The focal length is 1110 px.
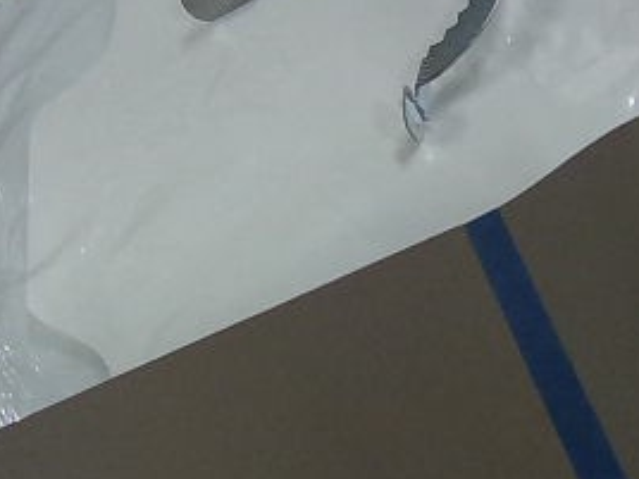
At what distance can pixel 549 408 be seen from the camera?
0.261 metres

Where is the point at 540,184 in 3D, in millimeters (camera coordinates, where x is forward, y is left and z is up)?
(290, -58, 14)

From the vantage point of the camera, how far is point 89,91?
1.717 ft

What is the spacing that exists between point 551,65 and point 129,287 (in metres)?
0.192

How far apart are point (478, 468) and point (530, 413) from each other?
0.060 feet

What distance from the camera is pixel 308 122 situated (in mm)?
468

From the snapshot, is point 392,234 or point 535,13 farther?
point 535,13

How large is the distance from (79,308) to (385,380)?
211 mm

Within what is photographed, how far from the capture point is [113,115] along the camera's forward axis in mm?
510

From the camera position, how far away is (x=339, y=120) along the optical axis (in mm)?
463

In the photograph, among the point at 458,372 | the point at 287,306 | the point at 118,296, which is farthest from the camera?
the point at 118,296

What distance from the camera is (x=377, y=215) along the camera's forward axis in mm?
432

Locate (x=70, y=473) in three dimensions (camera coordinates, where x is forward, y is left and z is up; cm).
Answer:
(29.9, 6.7, -6.3)

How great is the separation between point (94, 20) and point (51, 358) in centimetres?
18.5

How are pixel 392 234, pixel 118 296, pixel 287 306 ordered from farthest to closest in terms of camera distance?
pixel 118 296 → pixel 392 234 → pixel 287 306

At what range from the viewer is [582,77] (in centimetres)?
43.6

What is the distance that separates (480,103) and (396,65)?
0.044m

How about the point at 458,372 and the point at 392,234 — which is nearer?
the point at 458,372

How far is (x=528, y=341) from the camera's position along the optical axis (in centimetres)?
27.1

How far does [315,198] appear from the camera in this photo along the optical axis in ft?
1.464

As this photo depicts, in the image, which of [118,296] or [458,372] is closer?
[458,372]

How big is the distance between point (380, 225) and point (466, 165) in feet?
0.134

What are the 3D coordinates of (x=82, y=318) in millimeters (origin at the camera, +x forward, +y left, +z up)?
(453, 96, -32)
